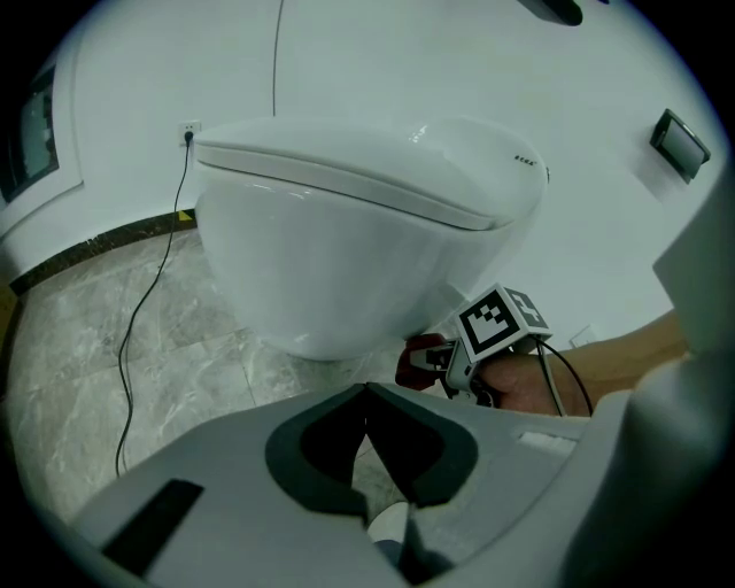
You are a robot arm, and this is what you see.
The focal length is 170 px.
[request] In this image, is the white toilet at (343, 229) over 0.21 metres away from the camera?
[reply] No
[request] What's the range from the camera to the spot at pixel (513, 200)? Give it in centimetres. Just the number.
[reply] 23.7
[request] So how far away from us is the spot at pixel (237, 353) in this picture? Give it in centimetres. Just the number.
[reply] 36.1
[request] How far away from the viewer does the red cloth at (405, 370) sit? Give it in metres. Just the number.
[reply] 0.276
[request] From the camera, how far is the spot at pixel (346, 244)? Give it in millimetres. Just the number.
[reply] 123
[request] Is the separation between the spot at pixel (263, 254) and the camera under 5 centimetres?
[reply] No
